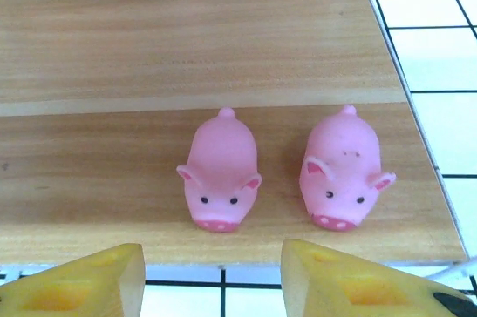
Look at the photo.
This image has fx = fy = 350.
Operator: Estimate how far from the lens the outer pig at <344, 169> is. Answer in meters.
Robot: about 0.130 m
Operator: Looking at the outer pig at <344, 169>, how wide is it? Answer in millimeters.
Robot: about 36 mm
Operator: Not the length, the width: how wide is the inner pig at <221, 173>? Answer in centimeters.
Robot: about 3.1 cm
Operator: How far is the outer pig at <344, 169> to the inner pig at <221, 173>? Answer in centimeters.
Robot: about 4.6 cm
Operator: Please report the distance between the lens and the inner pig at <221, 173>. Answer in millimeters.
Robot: about 134 mm
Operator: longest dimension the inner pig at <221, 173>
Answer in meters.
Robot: about 0.045 m
